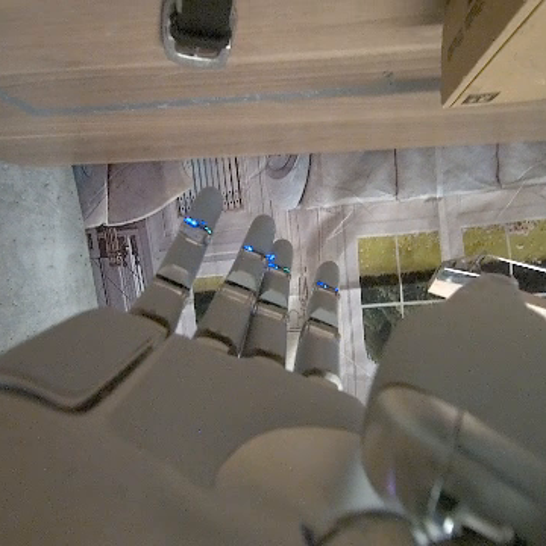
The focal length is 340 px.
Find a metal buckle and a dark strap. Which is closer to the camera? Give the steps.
Metal buckle: pixel (191, 55), depth ≈ 28.3 cm
Dark strap: pixel (202, 23), depth ≈ 23.9 cm
Depths: 23.9 < 28.3
Answer: dark strap
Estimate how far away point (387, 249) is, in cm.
65.4
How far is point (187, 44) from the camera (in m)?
0.26
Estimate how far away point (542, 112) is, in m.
0.48
